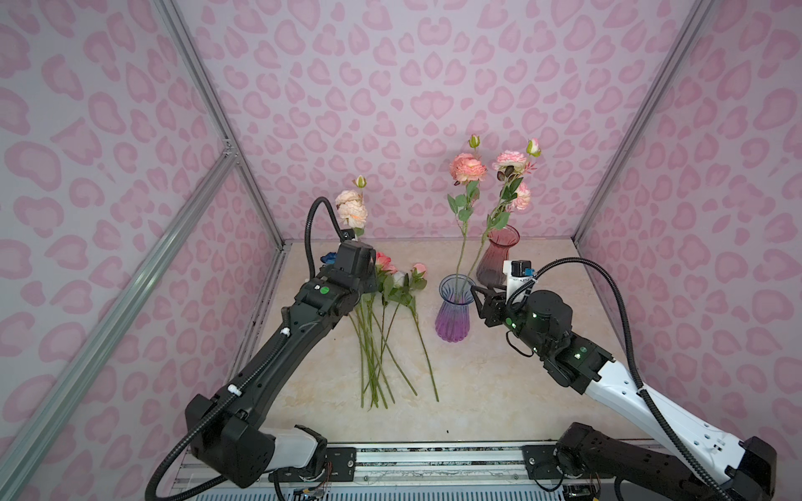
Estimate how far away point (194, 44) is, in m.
0.765
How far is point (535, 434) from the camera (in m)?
0.797
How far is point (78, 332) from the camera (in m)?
0.538
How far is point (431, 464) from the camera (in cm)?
76.3
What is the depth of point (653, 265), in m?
0.899
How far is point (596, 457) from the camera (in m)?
0.599
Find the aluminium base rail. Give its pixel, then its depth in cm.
(395, 466), 76.4 cm
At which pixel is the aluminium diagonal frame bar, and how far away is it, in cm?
(130, 299), 58.9 cm
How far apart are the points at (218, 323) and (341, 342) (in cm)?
35.8
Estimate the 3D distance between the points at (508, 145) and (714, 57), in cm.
47.7
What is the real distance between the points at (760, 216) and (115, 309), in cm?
126.1
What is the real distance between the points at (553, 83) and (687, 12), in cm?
29.9
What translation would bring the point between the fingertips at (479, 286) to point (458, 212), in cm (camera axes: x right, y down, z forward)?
-4.3, -17.8, 4.1
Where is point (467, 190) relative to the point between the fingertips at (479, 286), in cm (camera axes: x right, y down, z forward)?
-2.4, -23.1, 3.1
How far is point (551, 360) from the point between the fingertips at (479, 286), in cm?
23.7
